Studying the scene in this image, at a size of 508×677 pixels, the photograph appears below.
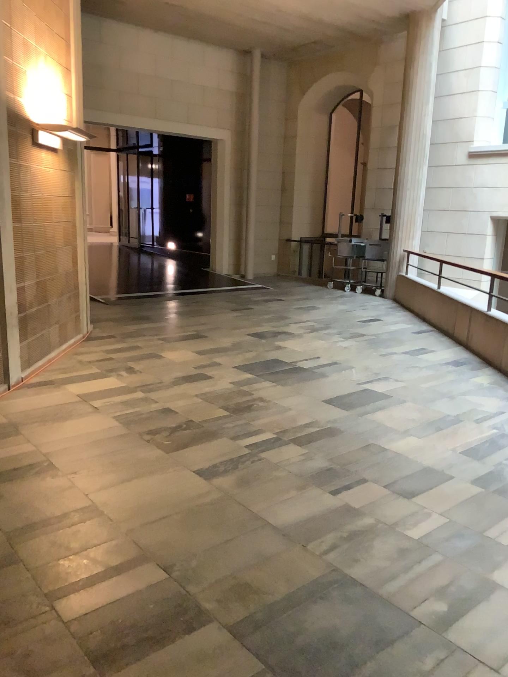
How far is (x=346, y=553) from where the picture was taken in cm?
254

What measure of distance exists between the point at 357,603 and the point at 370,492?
0.93m

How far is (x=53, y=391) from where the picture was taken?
4.55 metres

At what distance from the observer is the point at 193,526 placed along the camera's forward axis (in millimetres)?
2715

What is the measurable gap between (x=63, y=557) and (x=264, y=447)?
5.01 feet

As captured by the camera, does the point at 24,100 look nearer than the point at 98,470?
No

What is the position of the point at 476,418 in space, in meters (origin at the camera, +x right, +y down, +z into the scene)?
(1.68, 0.62, 4.26)

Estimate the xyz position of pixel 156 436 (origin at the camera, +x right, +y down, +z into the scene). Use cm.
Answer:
(-66, 67, 375)

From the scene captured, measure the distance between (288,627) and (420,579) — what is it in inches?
25.5

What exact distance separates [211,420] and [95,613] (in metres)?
2.02

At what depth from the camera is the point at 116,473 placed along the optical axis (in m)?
3.21

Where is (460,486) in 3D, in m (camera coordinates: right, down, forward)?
(1.16, 0.85, 3.18)

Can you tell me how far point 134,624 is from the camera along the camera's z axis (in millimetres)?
2062

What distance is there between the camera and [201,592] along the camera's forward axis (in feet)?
7.38

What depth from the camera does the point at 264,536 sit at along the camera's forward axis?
2.65 m

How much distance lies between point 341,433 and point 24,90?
3643 mm

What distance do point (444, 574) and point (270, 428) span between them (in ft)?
5.75

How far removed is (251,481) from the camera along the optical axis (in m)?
3.18

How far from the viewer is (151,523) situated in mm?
2721
